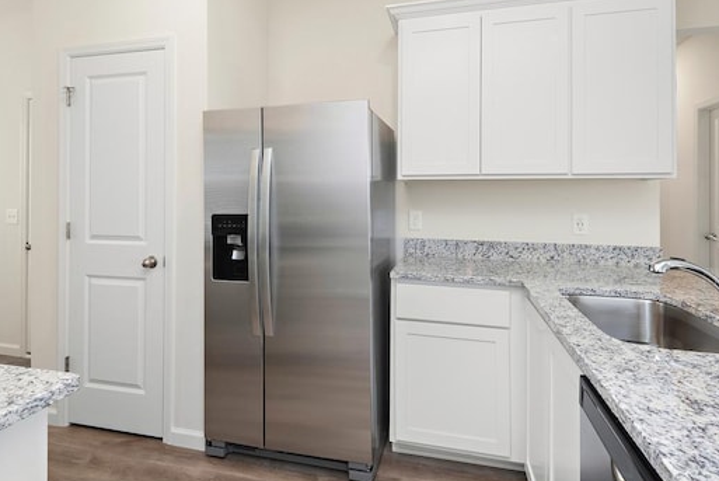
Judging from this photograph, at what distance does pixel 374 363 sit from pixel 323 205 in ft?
2.60

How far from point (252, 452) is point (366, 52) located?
245 centimetres

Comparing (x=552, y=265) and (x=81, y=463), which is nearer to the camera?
(x=81, y=463)

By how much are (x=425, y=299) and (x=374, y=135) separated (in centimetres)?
84

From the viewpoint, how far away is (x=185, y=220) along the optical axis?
2.36 metres

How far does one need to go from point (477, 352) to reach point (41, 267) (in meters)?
2.47

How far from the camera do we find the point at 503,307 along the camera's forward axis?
2.15 meters

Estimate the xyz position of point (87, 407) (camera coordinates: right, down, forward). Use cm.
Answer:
(-154, 94, 252)

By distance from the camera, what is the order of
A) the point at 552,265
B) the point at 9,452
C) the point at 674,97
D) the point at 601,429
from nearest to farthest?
the point at 9,452
the point at 601,429
the point at 674,97
the point at 552,265

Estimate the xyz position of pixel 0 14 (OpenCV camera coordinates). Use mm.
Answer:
(-2923, -1837, 3420)

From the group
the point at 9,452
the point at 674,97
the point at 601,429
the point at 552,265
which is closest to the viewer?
the point at 9,452

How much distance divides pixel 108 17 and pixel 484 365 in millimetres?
2719

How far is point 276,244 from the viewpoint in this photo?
7.07 feet

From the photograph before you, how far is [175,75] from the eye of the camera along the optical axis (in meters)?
2.32

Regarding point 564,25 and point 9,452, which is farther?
point 564,25

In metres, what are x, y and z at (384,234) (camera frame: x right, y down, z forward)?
(0.13, -0.03, 2.50)

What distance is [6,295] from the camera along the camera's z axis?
3.58m

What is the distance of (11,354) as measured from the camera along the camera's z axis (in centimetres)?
360

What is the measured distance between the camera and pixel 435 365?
88.4 inches

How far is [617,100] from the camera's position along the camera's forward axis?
225cm

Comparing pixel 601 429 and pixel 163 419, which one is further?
pixel 163 419

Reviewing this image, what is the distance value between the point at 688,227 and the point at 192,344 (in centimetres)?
433

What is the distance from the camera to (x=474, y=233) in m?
2.83
